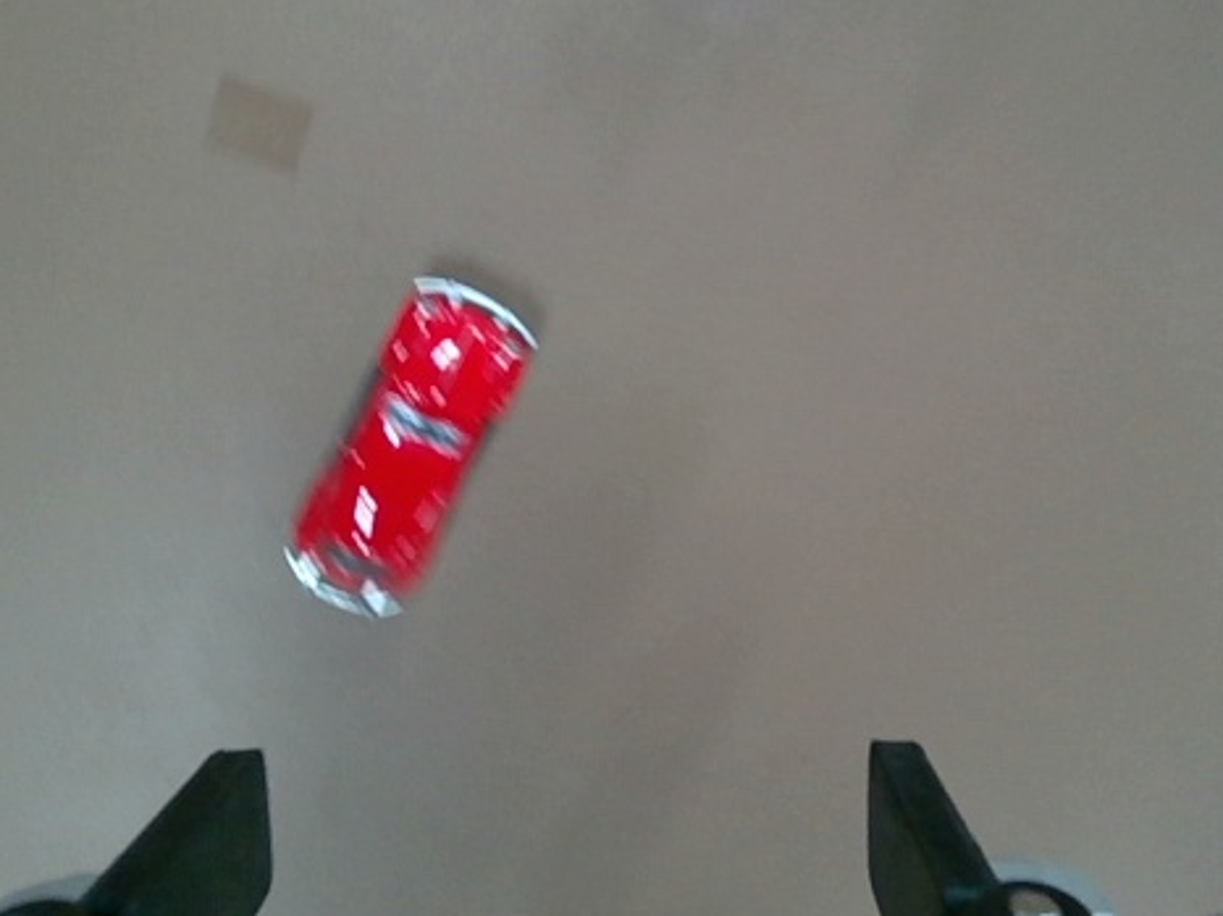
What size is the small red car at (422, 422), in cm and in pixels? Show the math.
Physical size ≈ 12.0 cm
Edges: (331, 603), (487, 296)
Size in the image = sqrt((487 - 331)^2 + (603 - 296)^2) = 344 px
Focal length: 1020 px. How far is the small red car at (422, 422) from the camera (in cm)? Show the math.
Depth = focal length * physical size / size in the image = 1020 * 12.0 / 344 = 35.6 cm
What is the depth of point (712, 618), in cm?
38.2
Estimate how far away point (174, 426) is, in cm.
34.1
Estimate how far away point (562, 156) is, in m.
0.340
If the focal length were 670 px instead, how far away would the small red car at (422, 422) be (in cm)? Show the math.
Depth = focal length * physical size / size in the image = 670 * 12.0 / 344 = 23.4 cm
